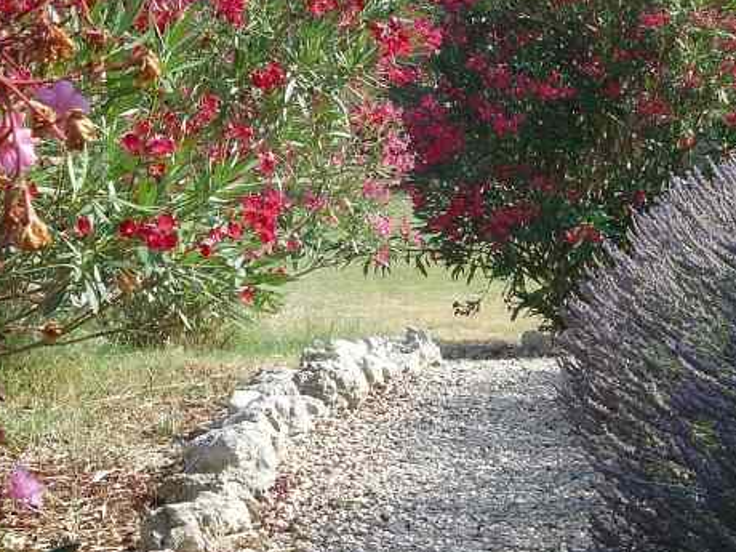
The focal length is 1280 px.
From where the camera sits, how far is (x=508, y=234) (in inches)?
310

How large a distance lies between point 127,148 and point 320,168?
3.28 metres

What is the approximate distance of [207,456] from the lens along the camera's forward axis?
4.35m

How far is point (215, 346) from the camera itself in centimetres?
820

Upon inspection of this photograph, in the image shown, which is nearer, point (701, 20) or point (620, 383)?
point (620, 383)

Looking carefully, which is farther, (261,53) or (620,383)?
(261,53)

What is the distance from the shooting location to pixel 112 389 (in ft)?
19.4

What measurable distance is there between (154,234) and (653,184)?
484cm

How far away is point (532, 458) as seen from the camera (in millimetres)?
4904

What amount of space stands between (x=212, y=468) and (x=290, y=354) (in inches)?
132

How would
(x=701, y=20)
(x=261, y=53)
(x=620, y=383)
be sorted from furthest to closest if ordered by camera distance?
1. (x=701, y=20)
2. (x=261, y=53)
3. (x=620, y=383)

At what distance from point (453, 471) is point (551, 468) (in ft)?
1.18

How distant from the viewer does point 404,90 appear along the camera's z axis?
28.3 ft

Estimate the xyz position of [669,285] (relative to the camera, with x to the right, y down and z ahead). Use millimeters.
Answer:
(826, 26, 3502)

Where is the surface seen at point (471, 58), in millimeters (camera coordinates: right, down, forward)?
(629, -1327, 7773)

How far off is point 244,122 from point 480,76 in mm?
2955

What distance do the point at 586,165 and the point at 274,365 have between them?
2.51 metres

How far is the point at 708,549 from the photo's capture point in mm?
2465

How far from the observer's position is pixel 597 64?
7460 millimetres

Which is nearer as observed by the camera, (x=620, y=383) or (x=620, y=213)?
(x=620, y=383)

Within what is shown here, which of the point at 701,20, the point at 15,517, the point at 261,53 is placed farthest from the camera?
the point at 701,20

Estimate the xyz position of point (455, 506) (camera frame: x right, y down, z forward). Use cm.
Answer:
(29, 77, 429)

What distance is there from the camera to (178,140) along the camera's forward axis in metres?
4.14
